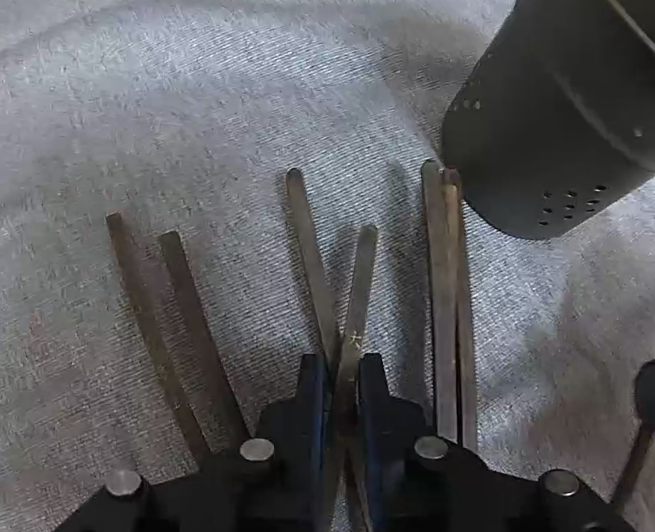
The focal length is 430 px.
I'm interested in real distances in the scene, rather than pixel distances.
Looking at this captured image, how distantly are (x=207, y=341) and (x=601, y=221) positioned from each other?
177 millimetres

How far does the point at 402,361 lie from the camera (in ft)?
0.455

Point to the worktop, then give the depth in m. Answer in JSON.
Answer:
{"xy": [125, 59], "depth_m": 0.155}

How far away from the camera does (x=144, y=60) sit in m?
0.156

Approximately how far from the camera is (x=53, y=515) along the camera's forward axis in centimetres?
10.4

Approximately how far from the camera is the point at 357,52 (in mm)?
173

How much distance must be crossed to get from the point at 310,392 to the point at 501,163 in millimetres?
95

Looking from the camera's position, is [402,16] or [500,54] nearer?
[500,54]

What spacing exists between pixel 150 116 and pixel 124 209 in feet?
0.131

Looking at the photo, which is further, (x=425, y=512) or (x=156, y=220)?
(x=156, y=220)

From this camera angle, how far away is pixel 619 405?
14.7 centimetres

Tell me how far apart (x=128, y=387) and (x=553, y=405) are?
0.501 feet

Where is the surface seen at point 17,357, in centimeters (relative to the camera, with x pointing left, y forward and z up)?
(10.8, 11.8, -3.2)

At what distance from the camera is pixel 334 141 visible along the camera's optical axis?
0.158 meters

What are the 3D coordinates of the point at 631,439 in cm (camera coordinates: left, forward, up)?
(-13.5, 14.3, -7.9)

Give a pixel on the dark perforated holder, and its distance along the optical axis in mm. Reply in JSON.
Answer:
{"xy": [592, 73], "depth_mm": 84}

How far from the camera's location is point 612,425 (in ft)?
0.472

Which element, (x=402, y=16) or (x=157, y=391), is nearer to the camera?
(x=157, y=391)

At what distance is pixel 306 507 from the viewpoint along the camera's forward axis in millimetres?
67
